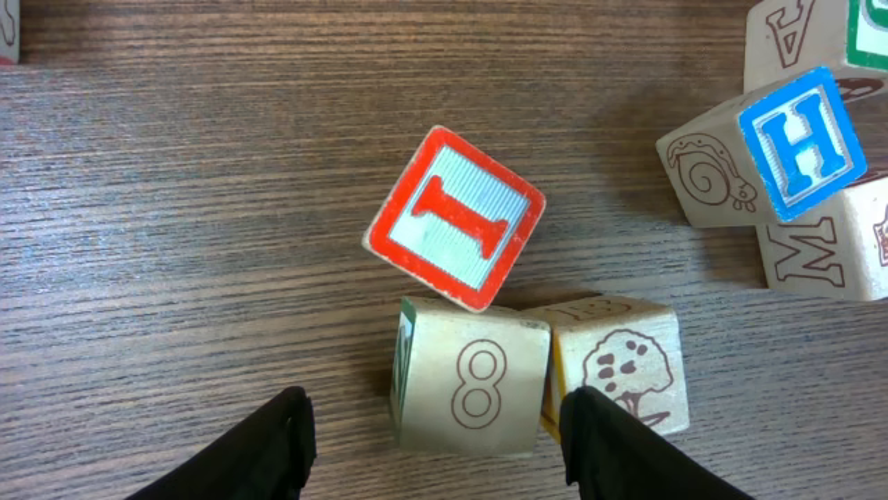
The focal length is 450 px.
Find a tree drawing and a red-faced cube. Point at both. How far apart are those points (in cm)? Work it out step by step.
Tree drawing: pixel (627, 370), depth: about 10.2 cm
Red-faced cube: pixel (454, 222), depth: about 9.4 cm
Difference across the image: about 5.2 cm
Depth difference = 10.2 - 9.4 = 0.8 cm
Distance = sqrt(difference across the image^2 + depth difference^2) = sqrt(5.2^2 + 0.8^2) = 5.3 cm
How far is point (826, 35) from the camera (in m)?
0.116
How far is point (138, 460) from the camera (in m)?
0.112
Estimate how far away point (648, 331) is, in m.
0.103
